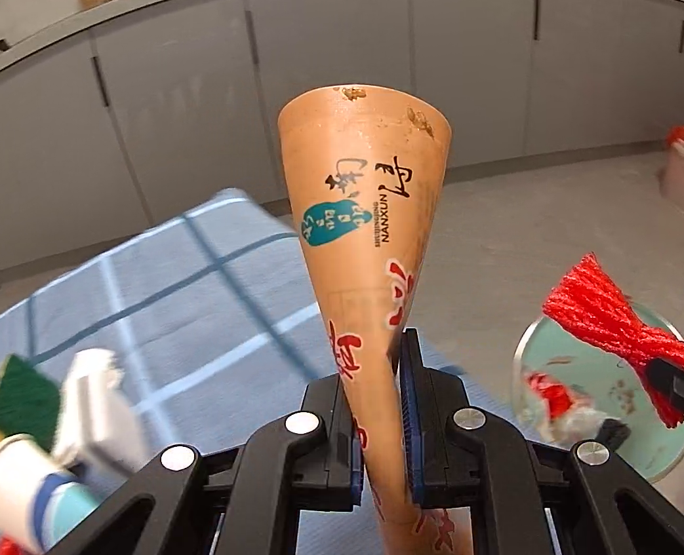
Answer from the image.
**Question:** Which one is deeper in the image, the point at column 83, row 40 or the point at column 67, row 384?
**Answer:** The point at column 83, row 40 is further.

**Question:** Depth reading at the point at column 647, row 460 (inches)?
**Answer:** The depth is 12.2 inches.

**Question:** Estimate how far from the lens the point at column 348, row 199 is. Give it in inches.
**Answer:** Estimated at 3.7 inches.

